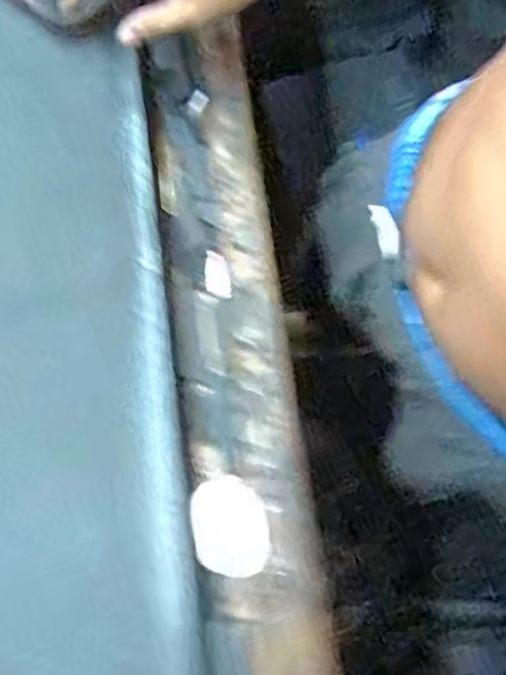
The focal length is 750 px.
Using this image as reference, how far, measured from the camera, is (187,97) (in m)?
0.637

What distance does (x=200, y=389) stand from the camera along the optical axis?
1.965 feet

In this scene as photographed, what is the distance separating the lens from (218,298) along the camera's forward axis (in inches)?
24.03

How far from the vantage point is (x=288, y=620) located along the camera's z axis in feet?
1.774

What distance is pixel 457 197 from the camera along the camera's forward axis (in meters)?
0.428

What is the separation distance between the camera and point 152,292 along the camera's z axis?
553 millimetres

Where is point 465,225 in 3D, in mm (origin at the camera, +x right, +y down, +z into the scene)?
(119, -65, 423)

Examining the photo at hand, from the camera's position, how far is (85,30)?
56.7 cm

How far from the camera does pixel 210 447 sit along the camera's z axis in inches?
23.48

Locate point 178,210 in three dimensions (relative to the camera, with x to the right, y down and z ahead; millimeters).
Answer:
(-62, -109, 619)

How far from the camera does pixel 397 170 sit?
0.563 meters

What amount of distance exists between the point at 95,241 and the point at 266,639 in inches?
12.36

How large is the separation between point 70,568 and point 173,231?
0.270 meters

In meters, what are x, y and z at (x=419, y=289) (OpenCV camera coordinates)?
(0.107, -0.033, 0.485)

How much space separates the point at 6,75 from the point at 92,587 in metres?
0.405
